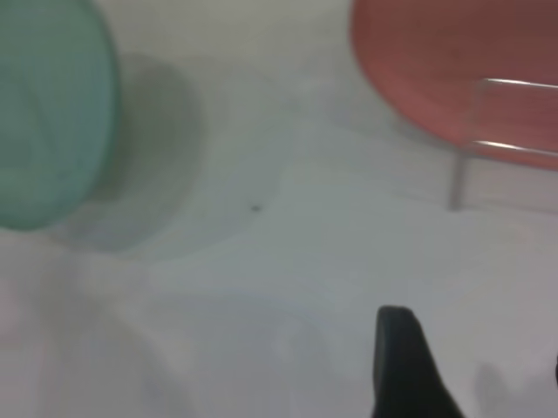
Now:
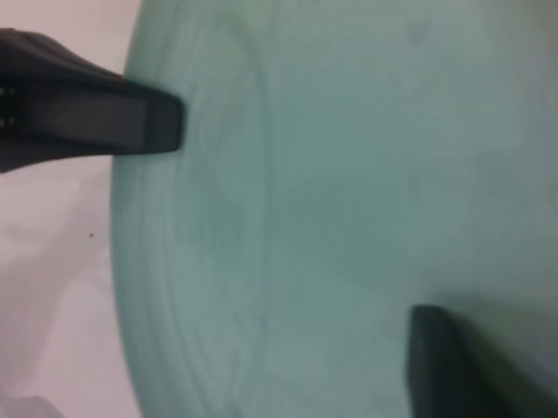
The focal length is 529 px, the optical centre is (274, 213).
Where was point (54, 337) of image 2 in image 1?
out of view
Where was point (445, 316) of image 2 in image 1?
on the gripper
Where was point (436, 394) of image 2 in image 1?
on the gripper
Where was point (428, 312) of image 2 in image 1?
on the gripper
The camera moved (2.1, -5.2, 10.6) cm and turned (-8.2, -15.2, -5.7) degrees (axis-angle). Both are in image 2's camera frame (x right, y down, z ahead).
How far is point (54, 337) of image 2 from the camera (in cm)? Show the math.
Match in image 1: out of view, so can't triangulate
Estimated depth ≈ 42.1 cm
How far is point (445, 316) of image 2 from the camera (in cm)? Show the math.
Match in image 1: it moves with the camera, so can't triangulate
Estimated depth ≈ 11.7 cm
